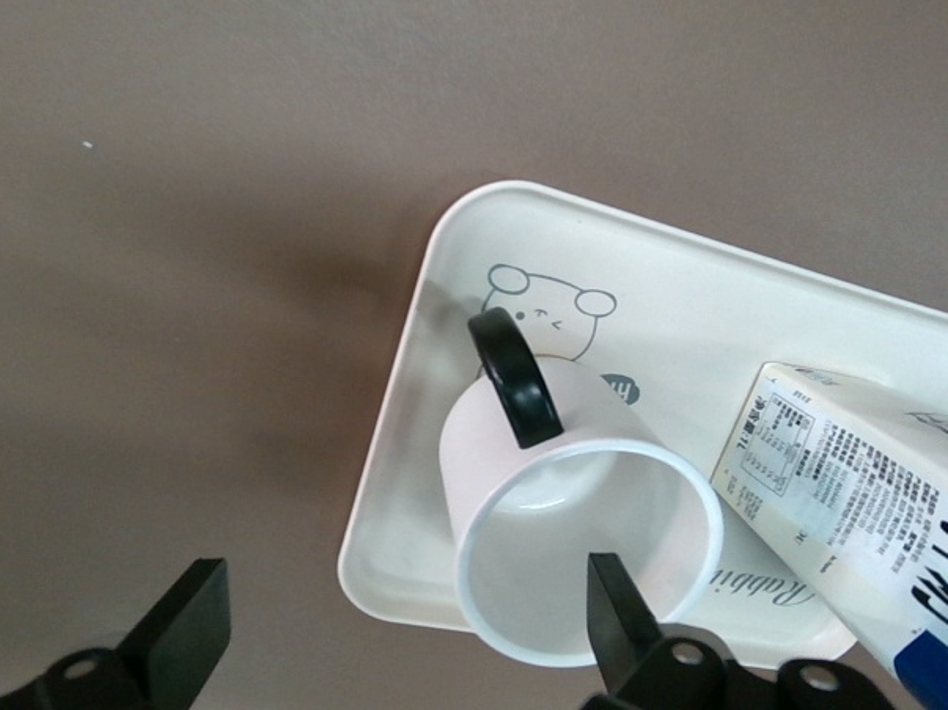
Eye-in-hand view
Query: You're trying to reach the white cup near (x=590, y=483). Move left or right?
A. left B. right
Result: B
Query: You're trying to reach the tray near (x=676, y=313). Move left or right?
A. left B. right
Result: B
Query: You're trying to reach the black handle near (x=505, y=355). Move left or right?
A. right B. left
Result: A
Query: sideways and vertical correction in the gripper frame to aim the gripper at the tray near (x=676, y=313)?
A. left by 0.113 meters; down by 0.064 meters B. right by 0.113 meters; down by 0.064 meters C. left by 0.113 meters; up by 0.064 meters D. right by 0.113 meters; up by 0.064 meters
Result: D
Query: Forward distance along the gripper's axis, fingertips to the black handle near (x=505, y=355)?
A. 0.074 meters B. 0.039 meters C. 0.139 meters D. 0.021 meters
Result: B
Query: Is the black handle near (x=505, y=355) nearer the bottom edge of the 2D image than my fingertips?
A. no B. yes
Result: A
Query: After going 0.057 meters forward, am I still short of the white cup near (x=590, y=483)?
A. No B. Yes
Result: B
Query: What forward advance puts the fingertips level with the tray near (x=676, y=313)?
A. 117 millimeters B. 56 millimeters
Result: A
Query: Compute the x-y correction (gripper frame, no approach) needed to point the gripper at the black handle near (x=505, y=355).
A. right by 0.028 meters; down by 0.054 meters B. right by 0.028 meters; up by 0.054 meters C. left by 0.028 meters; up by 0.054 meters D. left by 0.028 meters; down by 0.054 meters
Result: B
